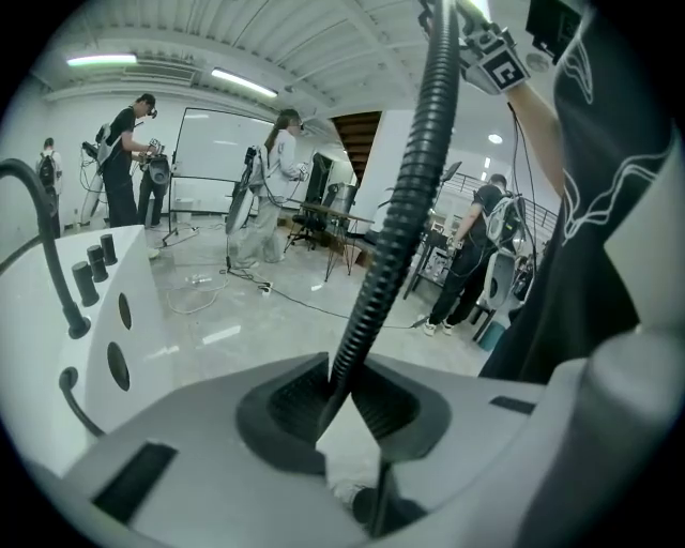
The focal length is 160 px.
In three-dimensional space, how far apart are point <247, 282> and point <446, 330>?
[a] 1.89 m
[b] 3.36 m
[c] 5.97 m
[d] 10.62 m
[a]
Could you estimate how far point <320, 315> is from the camera?
[a] 1.18 m
[b] 0.28 m
[c] 0.58 m
[a]
What's the camera depth reading for point <393, 151>?
[a] 1.07 m
[b] 4.24 m
[c] 2.13 m
[c]
the depth at point <217, 197>?
[a] 0.80 m
[b] 5.17 m
[c] 1.48 m
[d] 2.77 m
[d]
please estimate depth for point <247, 353>
[a] 1.13 m
[b] 0.72 m
[b]
Estimate the camera's range to point <368, 210>.
[a] 1.62 m
[b] 7.06 m
[c] 2.64 m
[d] 4.32 m
[c]
